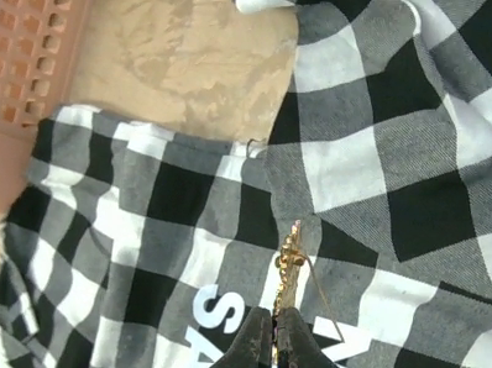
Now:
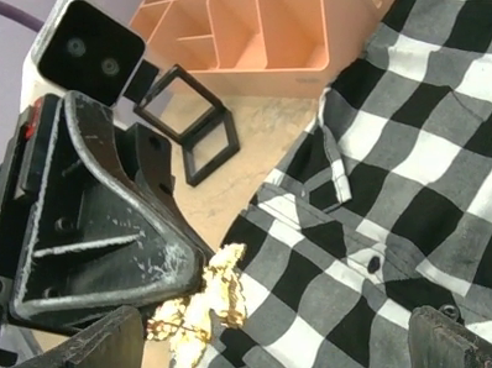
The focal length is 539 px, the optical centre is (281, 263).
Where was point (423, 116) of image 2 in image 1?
[72, 254]
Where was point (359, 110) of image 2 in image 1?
[38, 236]
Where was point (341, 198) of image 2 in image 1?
[31, 330]
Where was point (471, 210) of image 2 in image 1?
[92, 363]
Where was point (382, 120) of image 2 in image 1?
[52, 250]
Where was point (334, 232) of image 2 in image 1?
[28, 367]
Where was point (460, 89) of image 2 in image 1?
[95, 225]
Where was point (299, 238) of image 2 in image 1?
out of view
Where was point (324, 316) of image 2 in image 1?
out of view
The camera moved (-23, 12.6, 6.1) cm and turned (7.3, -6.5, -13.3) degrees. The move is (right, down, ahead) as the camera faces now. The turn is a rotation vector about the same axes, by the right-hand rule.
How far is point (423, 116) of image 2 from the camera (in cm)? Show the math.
Match in image 1: (72, 254)
Lens distortion: small
Without the rotation = (72, 254) rotated by (-7.3, 6.5, 13.3) degrees = (139, 282)
Disparity in x = 139 − 423 = -284 px
Pixels from centre = 139 − 281 = -142 px
Depth = (focal length × move right − pixels from centre × move ahead) ÷ disparity = (539 × (-23) − (-142) × 6.1) ÷ (-284) = (-12397 − (-866.2)) ÷ (-284) = -11530.8 ÷ (-284) = 40.6 cm
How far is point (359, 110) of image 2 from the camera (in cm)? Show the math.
Match in image 1: (38, 236)
Lens distortion: small
Without the rotation = (38, 236) rotated by (-7.3, 6.5, 13.3) degrees = (113, 258)
Disparity in x = 113 − 359 = -246 px
Pixels from centre = 113 − 281 = -168 px
Depth = (focal length × move right − pixels from centre × move ahead) ÷ disparity = (539 × (-23) − (-168) × 6.1) ÷ (-246) = (-12397 − (-1024.8)) ÷ (-246) = -11372.2 ÷ (-246) = 46.2 cm
